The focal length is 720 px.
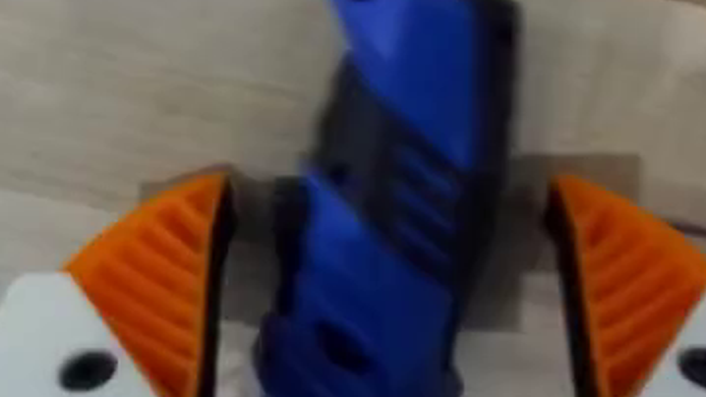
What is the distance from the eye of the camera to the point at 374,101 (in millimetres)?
171

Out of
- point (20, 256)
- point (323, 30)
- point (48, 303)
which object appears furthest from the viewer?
point (20, 256)

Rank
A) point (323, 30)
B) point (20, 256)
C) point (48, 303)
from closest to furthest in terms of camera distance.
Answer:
point (48, 303)
point (323, 30)
point (20, 256)

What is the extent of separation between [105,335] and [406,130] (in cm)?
8.1

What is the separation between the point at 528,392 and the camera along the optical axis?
0.741ft

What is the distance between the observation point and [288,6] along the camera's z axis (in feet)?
0.604

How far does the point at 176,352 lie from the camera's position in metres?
0.155

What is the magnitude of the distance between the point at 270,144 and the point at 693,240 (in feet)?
0.408

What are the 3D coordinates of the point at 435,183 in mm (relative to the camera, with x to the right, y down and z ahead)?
(20, -4, 175)

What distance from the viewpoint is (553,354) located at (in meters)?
0.220

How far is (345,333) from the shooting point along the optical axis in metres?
0.184

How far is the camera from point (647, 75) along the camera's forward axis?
0.613 ft

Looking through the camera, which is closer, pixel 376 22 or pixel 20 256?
pixel 376 22

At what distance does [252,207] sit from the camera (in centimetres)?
20.5

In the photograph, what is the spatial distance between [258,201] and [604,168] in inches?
3.82

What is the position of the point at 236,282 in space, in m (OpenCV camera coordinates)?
(-0.035, 0.025, 0.217)

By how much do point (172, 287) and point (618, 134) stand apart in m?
0.123

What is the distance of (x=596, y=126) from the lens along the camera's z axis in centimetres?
19.3

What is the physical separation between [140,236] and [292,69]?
5.8 centimetres

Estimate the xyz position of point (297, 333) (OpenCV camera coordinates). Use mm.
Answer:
(-14, 35, 186)

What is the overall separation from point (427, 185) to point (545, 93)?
44 millimetres

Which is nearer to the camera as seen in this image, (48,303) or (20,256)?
(48,303)

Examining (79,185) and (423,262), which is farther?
(79,185)
